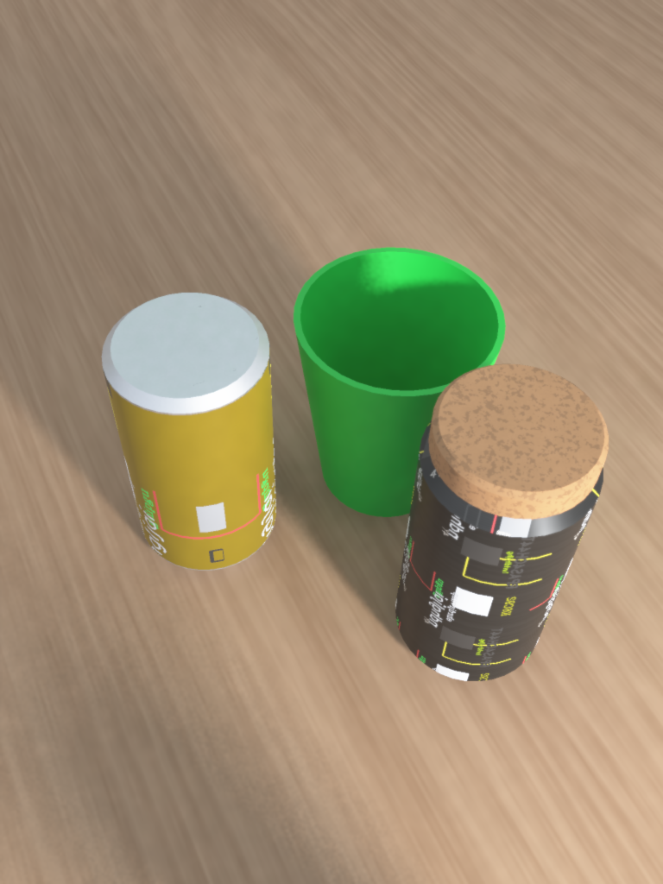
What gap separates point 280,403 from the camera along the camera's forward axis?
1.683ft

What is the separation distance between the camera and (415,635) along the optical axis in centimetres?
40.4

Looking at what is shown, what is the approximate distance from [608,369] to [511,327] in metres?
0.060

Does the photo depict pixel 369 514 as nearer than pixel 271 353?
Yes

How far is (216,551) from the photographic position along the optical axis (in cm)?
43.0

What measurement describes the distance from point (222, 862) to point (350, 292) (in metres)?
0.250

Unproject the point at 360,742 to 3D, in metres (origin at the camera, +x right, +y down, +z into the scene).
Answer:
(0.012, 0.127, 0.397)

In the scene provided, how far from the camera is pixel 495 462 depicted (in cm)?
31.3

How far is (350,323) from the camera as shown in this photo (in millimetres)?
453

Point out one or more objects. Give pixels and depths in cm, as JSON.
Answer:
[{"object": "cup", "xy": [391, 346], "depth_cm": 46.9}]

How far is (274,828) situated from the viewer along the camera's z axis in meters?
0.374

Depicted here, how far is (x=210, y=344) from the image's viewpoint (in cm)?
37.0

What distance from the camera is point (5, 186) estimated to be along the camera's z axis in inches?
24.66

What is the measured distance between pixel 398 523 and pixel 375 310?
10.5cm

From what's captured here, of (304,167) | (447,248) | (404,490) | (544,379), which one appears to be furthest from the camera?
(304,167)

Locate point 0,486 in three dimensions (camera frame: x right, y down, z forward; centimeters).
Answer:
(-16.7, 2.2, 47.5)

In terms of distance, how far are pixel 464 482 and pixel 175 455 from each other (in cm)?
12.2

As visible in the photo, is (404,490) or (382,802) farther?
(404,490)
